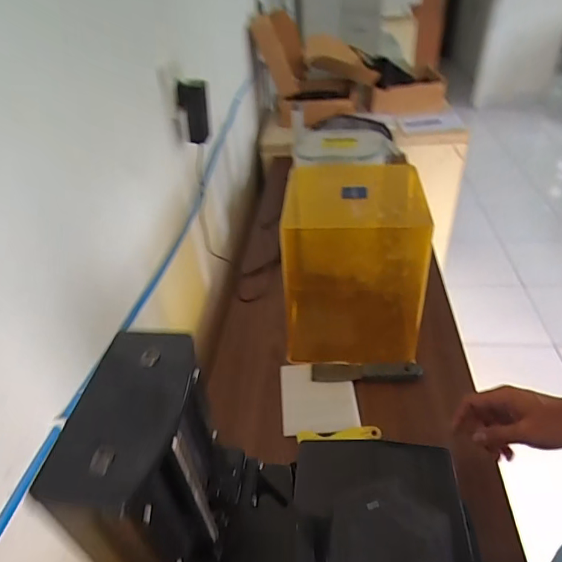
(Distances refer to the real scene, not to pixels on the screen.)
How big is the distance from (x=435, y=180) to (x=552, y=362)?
0.928 meters

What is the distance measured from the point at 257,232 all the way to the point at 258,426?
20.62 inches

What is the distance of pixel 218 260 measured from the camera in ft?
3.004

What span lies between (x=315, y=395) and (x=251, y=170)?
31.68 inches

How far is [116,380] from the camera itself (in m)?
0.203

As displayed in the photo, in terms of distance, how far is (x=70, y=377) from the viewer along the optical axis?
46.0 cm

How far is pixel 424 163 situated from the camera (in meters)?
1.487

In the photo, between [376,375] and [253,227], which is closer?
[376,375]

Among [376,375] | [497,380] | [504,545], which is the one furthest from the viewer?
[497,380]

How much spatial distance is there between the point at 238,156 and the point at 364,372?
77.2cm

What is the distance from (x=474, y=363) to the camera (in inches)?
71.64

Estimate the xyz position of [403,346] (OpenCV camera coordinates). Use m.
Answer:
(0.207, 0.111, 0.733)

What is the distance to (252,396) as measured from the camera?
74.2cm

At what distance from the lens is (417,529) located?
0.253 meters

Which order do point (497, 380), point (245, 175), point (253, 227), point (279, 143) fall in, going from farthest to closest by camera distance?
1. point (497, 380)
2. point (279, 143)
3. point (245, 175)
4. point (253, 227)

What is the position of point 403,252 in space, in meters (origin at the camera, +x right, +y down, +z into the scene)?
(0.175, -0.040, 0.623)

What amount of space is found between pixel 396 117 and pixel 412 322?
3.634ft

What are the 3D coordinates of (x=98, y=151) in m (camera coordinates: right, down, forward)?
(-0.247, -0.175, 0.591)

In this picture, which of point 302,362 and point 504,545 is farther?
point 302,362

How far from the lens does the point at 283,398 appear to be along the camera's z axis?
71.8 centimetres

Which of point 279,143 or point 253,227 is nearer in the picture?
point 253,227

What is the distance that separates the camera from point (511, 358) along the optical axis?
1.813 m

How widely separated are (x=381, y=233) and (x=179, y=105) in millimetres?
400
